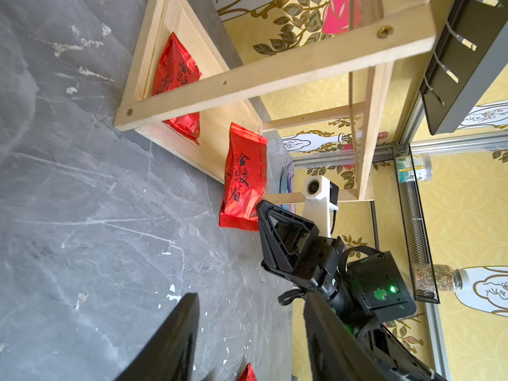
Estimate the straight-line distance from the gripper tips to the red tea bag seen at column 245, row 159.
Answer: 161mm.
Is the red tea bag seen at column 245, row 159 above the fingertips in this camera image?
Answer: Yes.
